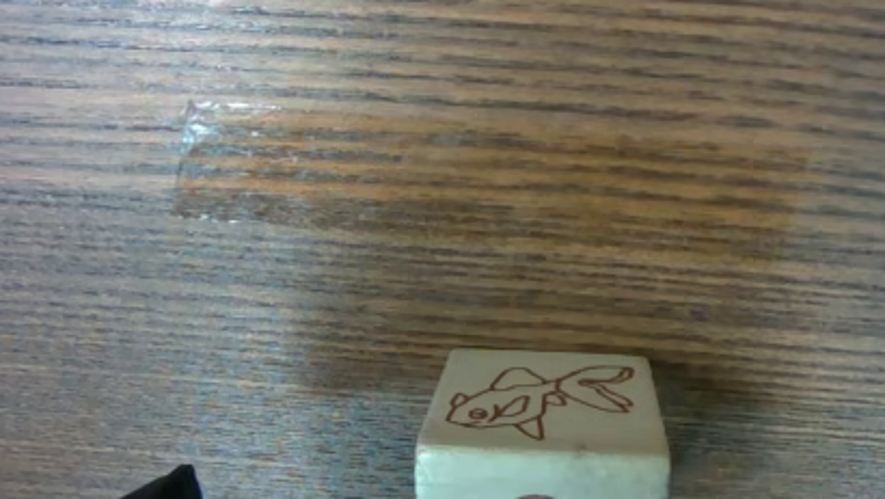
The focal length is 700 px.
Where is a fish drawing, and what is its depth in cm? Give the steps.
Location: (519, 396)
Edges: (451, 405), (628, 401)
Size in pixels = √((628 − 451)² + (405 − 401)²) = 177 px
Actual size ≈ 2.4 cm
Distance from the camera = focal length × actual size ÷ size in pixels = 700 × 2.4 ÷ 177 = 9.5 cm
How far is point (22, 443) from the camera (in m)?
0.121
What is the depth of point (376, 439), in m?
0.116
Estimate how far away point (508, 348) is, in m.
0.111
